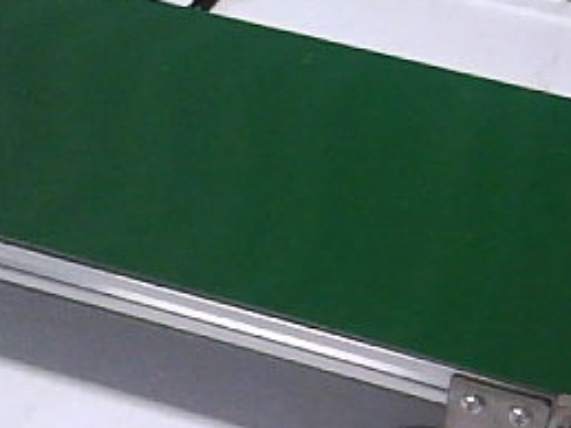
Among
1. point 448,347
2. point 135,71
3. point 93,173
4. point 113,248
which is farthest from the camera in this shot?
point 135,71

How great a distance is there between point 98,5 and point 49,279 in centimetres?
14.8

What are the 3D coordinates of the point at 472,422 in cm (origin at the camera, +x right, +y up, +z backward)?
(6.1, -6.8, -35.1)

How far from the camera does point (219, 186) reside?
1.324 feet

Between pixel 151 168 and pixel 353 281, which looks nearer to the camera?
pixel 353 281

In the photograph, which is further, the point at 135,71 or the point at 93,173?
the point at 135,71

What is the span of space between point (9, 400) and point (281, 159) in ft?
0.452

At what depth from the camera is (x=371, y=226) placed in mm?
389

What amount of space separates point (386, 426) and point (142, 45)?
188 mm

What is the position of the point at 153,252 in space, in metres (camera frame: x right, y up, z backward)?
(-0.045, -0.013, -0.382)

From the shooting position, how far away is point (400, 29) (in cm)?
59.1

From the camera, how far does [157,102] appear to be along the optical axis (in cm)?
43.8

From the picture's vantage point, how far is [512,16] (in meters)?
0.600

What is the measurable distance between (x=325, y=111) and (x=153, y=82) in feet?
0.233

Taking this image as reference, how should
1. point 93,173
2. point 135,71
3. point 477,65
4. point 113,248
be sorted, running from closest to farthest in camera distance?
point 113,248, point 93,173, point 135,71, point 477,65

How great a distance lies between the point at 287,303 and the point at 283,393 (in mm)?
71

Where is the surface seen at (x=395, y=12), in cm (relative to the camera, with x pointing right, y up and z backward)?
(6.1, 11.2, -60.2)

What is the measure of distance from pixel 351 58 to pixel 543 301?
0.145 metres

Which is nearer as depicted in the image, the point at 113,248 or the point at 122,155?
the point at 113,248

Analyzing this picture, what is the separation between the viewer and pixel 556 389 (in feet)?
1.106

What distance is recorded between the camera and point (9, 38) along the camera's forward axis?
1.536 feet

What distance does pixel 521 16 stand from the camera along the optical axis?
1.967 feet

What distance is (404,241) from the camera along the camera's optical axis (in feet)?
1.256
